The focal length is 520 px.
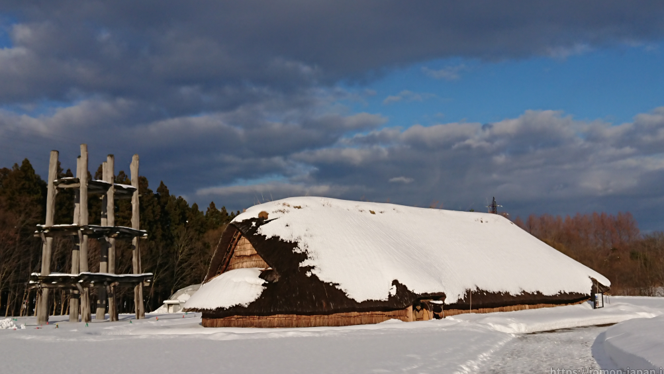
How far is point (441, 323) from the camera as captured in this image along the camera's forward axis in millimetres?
19963

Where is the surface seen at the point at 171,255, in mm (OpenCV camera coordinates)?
(-15938, 6827, 51634)

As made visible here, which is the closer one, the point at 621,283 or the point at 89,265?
the point at 89,265

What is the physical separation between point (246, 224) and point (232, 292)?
3.84m

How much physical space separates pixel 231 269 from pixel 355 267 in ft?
20.1

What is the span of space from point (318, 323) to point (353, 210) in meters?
8.36

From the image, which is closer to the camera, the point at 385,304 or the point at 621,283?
the point at 385,304

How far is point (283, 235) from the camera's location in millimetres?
22141

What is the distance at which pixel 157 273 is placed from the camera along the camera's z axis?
48.7 meters

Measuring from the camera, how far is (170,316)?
34.0m

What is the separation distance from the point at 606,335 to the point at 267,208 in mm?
14329

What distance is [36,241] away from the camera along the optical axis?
133 feet

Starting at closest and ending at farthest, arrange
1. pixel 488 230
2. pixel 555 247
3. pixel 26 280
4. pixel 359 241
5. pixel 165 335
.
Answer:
pixel 165 335 → pixel 359 241 → pixel 488 230 → pixel 26 280 → pixel 555 247

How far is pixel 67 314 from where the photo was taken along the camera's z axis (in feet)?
135

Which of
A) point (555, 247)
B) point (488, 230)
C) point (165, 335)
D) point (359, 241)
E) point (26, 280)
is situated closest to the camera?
point (165, 335)

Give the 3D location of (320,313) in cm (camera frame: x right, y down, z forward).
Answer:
(-43, 478, 1974)

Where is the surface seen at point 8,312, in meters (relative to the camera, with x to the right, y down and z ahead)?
(-26.07, 10.13, 41.87)

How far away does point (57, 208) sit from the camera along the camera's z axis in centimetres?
4194

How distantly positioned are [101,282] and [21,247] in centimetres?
1721

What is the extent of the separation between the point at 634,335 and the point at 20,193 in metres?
42.9

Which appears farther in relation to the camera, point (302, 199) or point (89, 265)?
point (89, 265)

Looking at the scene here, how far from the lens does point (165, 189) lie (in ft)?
180

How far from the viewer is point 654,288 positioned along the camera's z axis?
5922 cm
